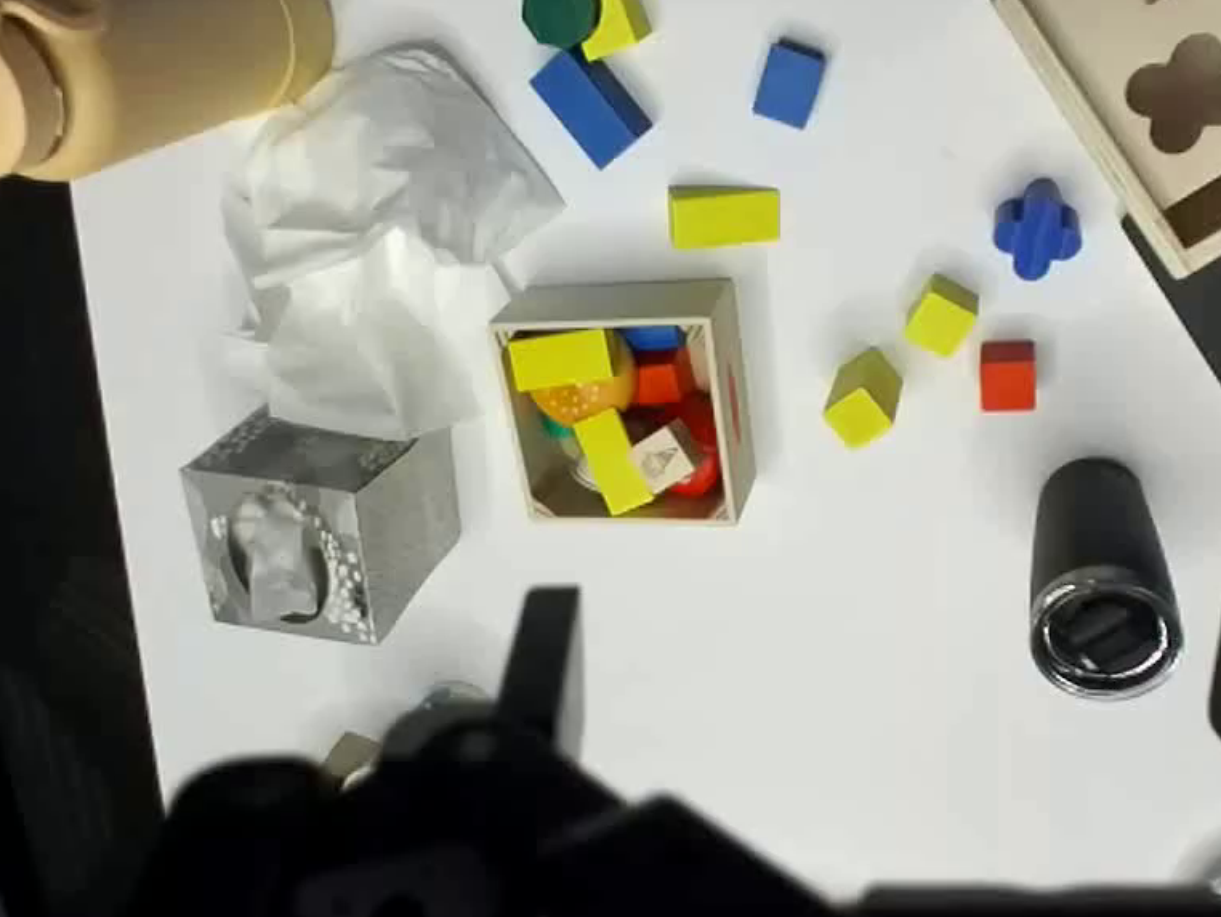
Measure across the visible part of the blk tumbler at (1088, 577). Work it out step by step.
Real span ≈ 6.4 cm
Edge pixels: (1031, 577), (1170, 577)
Apparent span = 1170 − 1031 = 139 px
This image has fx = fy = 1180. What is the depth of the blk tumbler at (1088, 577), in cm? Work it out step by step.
Distance = focal length × real span / apparent span = 1180 × 6.4 / 139 = 54.3 cm
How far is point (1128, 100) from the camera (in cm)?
57.7
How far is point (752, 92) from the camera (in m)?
0.632
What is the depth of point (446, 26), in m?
0.654
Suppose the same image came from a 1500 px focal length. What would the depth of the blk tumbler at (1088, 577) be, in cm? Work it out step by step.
Distance = focal length × real span / apparent span = 1500 × 6.4 / 139 = 69.1 cm
